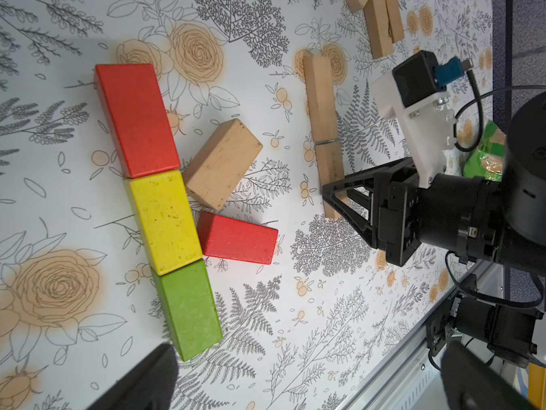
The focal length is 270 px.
How far back from the lens is point (x=177, y=82) (centimetres)?
20.7

For this image, determine the depth of point (x=329, y=151). [centimetres]
27.4

Point (x=173, y=385) and point (x=407, y=309): how much farther off is the second one (centimetres)?
30.2

Nearer to camera: point (x=313, y=193), or point (x=162, y=195)?
point (x=162, y=195)

I want to know how far point (x=157, y=18) is from the camera. [centimetres]
19.7

